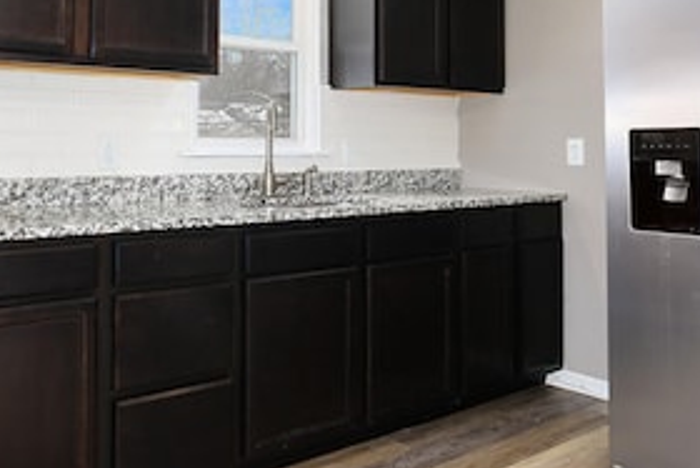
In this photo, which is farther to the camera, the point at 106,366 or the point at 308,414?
the point at 308,414

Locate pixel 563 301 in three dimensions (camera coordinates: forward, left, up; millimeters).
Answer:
(4156, -1048, -313)

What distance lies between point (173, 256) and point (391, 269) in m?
1.03

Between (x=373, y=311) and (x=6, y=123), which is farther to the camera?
(x=373, y=311)

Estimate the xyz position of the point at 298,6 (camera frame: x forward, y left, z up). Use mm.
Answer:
(3734, 258, 1134)

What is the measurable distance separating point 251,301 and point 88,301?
0.63 metres

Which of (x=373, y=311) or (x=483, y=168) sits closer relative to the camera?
(x=373, y=311)

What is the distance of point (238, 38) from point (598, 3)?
1756 millimetres

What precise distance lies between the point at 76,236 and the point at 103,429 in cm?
61

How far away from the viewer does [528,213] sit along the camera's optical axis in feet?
12.8

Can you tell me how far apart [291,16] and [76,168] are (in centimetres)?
140

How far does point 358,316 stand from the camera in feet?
10.3

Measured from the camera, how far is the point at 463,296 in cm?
358

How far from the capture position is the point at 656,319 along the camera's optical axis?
9.23 ft

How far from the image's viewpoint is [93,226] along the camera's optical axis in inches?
91.2

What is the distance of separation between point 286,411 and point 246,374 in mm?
241

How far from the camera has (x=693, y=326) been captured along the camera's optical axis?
8.93ft

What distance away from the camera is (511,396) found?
3.96 meters

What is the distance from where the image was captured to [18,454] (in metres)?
2.23

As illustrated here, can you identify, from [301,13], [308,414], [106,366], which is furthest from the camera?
[301,13]

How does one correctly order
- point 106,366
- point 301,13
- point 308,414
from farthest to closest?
point 301,13, point 308,414, point 106,366

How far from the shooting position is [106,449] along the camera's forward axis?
7.97ft

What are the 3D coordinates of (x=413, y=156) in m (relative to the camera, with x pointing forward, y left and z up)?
(4.25, -0.33, 0.43)
